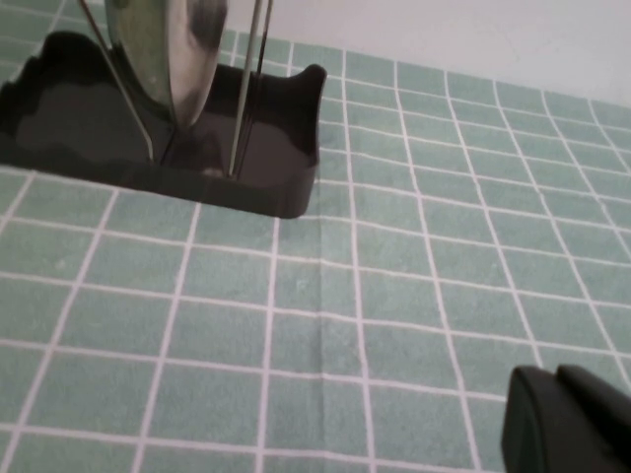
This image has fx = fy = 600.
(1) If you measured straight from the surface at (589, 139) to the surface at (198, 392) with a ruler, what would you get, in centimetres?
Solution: 43.1 cm
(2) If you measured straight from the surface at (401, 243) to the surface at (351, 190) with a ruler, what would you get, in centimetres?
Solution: 5.6 cm
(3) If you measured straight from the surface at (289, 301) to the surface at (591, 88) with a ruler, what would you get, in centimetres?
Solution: 44.1 cm
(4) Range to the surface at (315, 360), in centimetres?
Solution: 29.5 cm
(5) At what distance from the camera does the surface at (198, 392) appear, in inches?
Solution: 10.6 in
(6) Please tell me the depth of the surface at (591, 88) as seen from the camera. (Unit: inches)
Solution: 23.5 in
